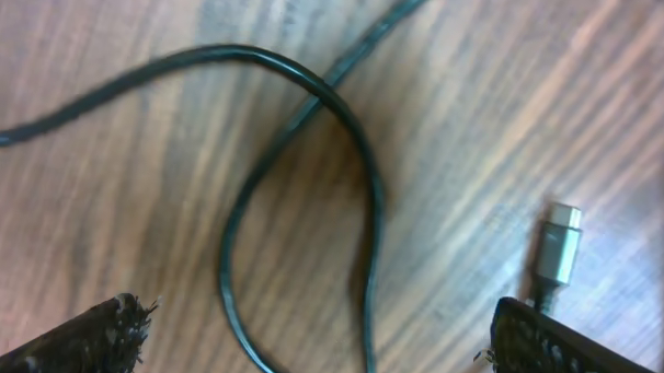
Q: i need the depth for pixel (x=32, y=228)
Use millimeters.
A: Depth: 131 mm.
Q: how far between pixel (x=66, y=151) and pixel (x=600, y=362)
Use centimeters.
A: Roughly 16.1 cm in a straight line.
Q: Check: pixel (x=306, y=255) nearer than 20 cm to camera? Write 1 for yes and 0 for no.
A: 1
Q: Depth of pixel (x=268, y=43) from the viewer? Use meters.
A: 0.116 m from the camera.
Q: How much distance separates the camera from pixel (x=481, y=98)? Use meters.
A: Roughly 0.122 m from the viewpoint.
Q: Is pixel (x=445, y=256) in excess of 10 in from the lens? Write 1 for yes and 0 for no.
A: 0
